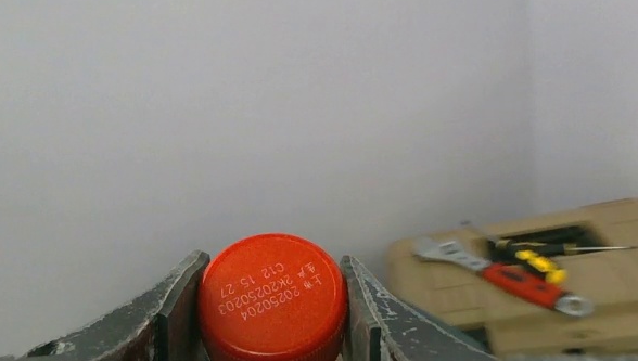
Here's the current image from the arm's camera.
> how far away is pixel (75,240) from the camera in this shot
56.9 centimetres
> how far away is pixel (2,55) from the camera in this shot
50.2 centimetres
> how far away is pixel (282,273) from the camera in this shot
12.1 centimetres
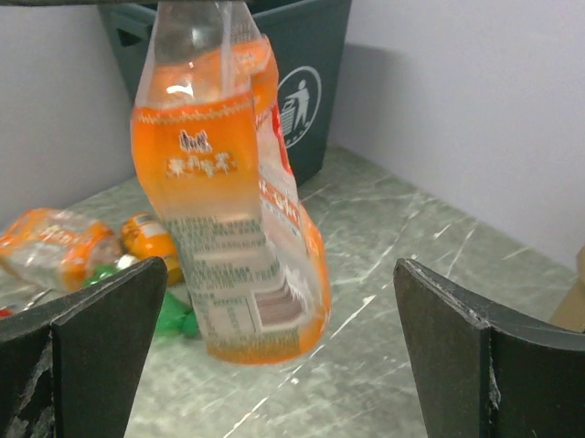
> how far away is pixel (104,346) from the camera in this shot
10.4 centimetres
> how far away is pixel (532,187) from the camera in this shot
62.7 centimetres
> how far away is pixel (238,113) from the camera in this shot
12.1 centimetres
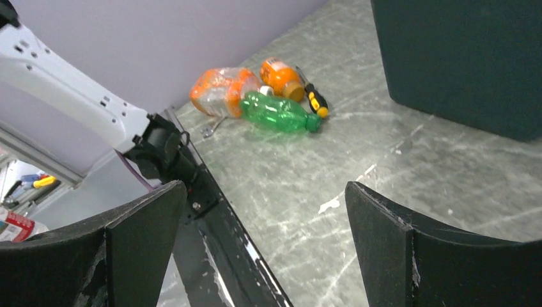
> how far away is pixel (216,255) from the camera in this shot
42.2 centimetres
> how far away is pixel (360,175) from the camera in this shot
41.8 centimetres
> how far away is pixel (296,281) from the camera in this shot
35.8 centimetres
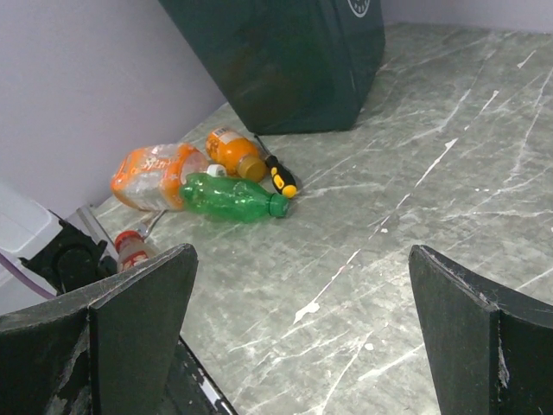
> how far away is pixel (363,137) from the camera in this shot
57.3 centimetres
> how far away is pixel (183,336) from the camera in this shot
47.1 centimetres
> how far away is pixel (254,383) from the camera in this shot
39.3 centimetres
